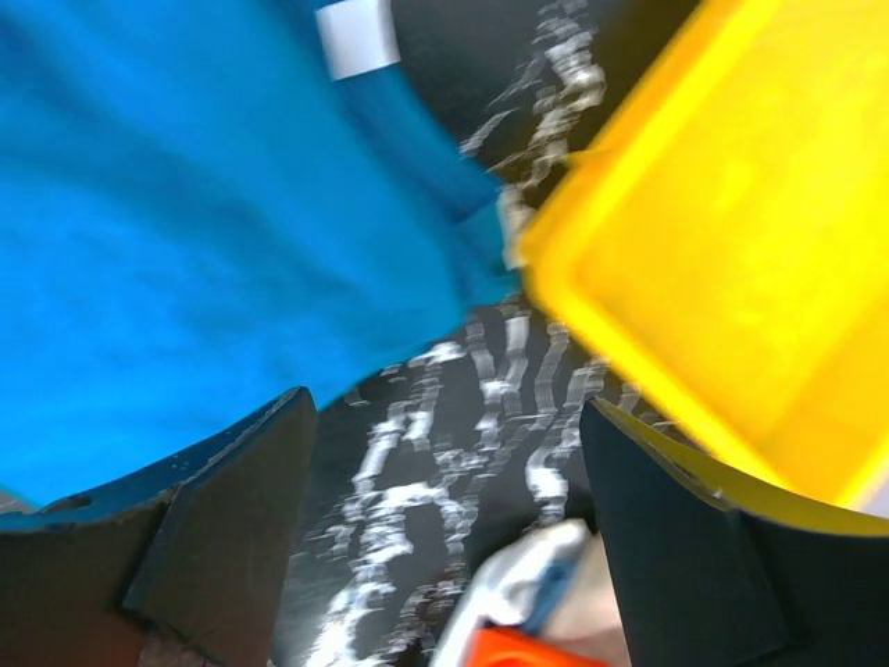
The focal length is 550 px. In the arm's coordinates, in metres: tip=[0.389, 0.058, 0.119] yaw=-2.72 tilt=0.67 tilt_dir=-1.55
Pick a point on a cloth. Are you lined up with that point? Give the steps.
Cloth: at (227, 236)
Going straight down, the gripper lands at: (388, 341)
Gap right in the picture ≈ -0.056 m
Gap up in the picture ≈ 0.044 m
Picture right, in the arm's axes = (cos(yaw), sin(yaw)) = (cos(-2.72), sin(-2.72)) = (-0.912, -0.409)
Picture up, in the arm's axes = (-sin(yaw), cos(yaw)) = (0.409, -0.912)
Move = gap right × picture right + gap up × picture up = -0.056 × (-0.912, -0.409) + 0.044 × (0.409, -0.912) = (0.069, -0.017) m
Goal = tip + move = (0.389, 0.058) + (0.069, -0.017) = (0.458, 0.041) m
Distance to move = √(0.069² + (-0.017)²) = 0.071 m
Lined up (within 0.02 m)? 0.071 ≥ 0.02, so no
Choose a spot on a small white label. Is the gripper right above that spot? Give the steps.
Small white label: at (356, 28)
Going straight down, the gripper lands at: (388, 341)
Gap right in the picture ≈ -0.002 m
Gap up in the picture ≈ 0.122 m
Picture right, in the arm's axes = (cos(yaw), sin(yaw)) = (cos(-2.72), sin(-2.72)) = (-0.912, -0.409)
Picture up, in the arm's axes = (-sin(yaw), cos(yaw)) = (0.409, -0.912)
Move = gap right × picture right + gap up × picture up = -0.002 × (-0.912, -0.409) + 0.122 × (0.409, -0.912) = (0.052, -0.110) m
Goal = tip + move = (0.389, 0.058) + (0.052, -0.110) = (0.441, -0.052) m
Distance to move = √(0.052² + (-0.110)²) = 0.122 m
Lined up (within 0.02 m)? 0.122 ≥ 0.02, so no
